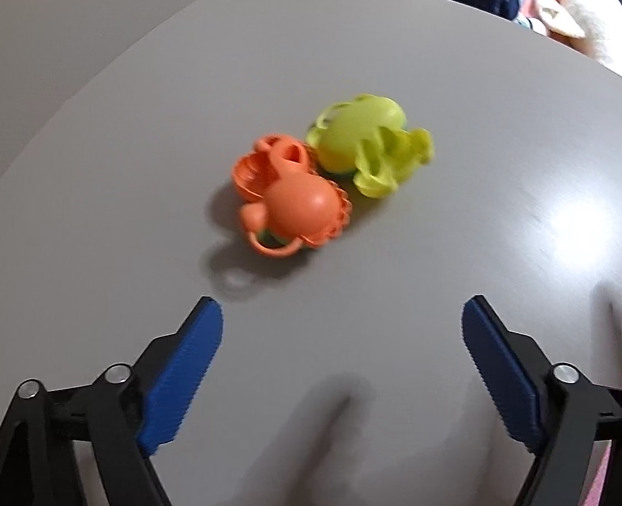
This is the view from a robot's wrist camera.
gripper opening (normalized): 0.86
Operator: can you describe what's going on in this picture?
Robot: two small plastic toys, one orange and one lime green, sit next to each other on a smooth grey surface. the gripper's two fingers are open in the foreground with nothing between them. there's a bright reflection on the right and a few partly visible items in the top right corner.
Operator: what is the distance from camera to the surface at (123, 246) minus the distance to the surface at (264, 234)
Reply in plain English.
Robot: The additional distance from the camera to the surface at (123, 246), beyond the surface at (264, 234), is 28 mm.
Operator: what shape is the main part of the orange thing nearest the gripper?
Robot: it's a rounded dome with a scalloped edge.
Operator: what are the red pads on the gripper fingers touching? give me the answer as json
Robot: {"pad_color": "blue", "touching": null, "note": "the pads are blue, not red, and they aren't touching any object"}
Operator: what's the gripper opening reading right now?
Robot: the normalized gripper opening reads 0.86.
Operator: How far is the lime-green toy seen at (371, 144) from me, looking through this camera? Reply in plain English.
Robot: From the viewpoint of this photo, the lime-green toy seen at (371, 144) is 173 mm away.
